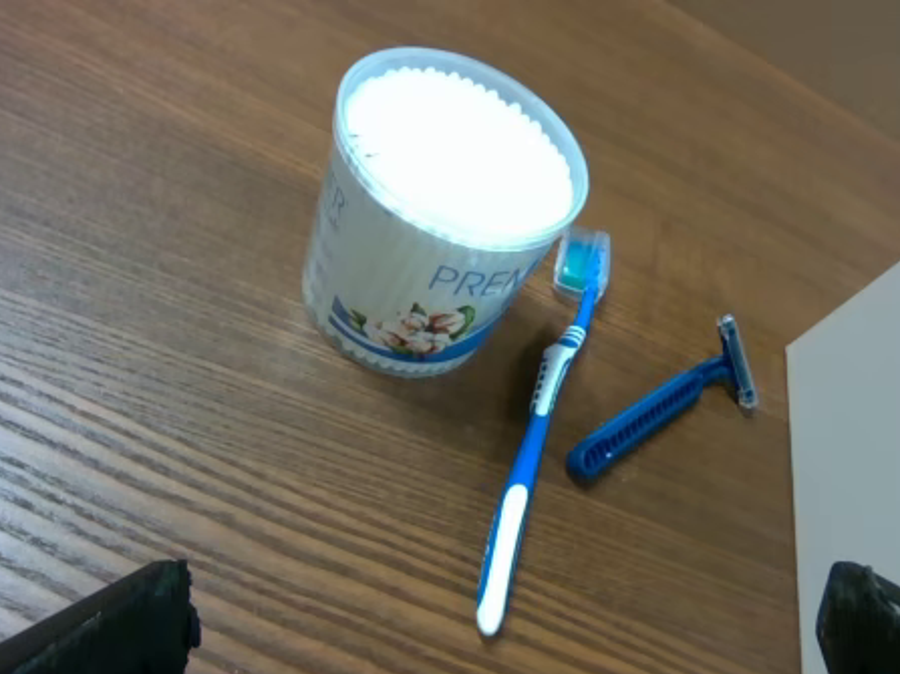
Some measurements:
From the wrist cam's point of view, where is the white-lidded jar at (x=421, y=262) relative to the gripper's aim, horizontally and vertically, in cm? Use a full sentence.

Getting the TCP in line with the white-lidded jar takes 2.5 cm left and 1.5 cm up.

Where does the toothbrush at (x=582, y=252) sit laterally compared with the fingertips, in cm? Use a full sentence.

To line the gripper up with the toothbrush at (x=582, y=252), it needs to move 3.3 cm right.

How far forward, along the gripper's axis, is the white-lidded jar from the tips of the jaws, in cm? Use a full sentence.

The forward offset of the white-lidded jar from the gripper's fingertips along the gripper's pointing direction is 11.1 cm.

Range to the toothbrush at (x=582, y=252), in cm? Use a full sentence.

From the lens, the toothbrush at (x=582, y=252) is about 30.0 cm away.

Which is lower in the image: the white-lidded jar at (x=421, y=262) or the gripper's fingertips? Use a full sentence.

In the image, the gripper's fingertips appear lower than the white-lidded jar at (x=421, y=262).

